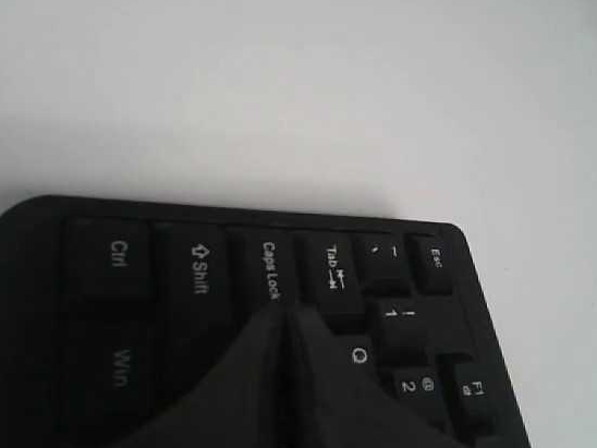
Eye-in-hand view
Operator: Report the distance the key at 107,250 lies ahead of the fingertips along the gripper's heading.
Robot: 10 mm
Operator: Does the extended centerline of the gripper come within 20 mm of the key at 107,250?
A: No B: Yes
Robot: A
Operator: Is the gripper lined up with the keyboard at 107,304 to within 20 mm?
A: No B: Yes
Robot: A
